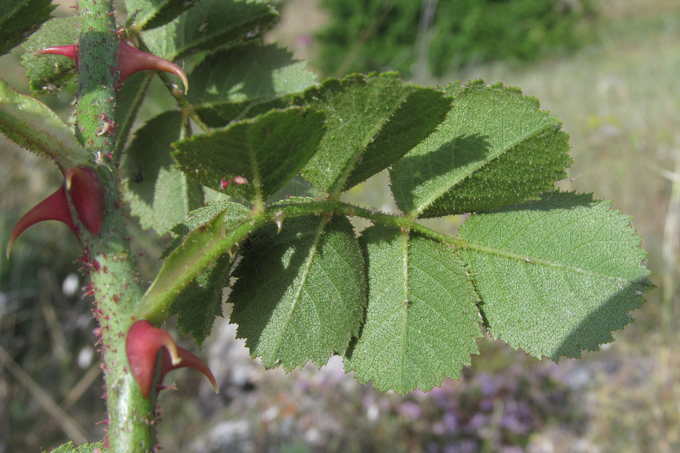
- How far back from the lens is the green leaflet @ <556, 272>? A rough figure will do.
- 3 inches
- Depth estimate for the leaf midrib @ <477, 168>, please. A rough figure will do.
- 3 inches
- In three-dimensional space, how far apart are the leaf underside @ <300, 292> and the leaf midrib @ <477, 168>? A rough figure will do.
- 1 inch
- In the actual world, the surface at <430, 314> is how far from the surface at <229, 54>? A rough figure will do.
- 2 inches
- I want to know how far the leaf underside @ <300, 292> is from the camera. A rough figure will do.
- 3 inches
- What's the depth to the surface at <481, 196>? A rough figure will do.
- 3 inches
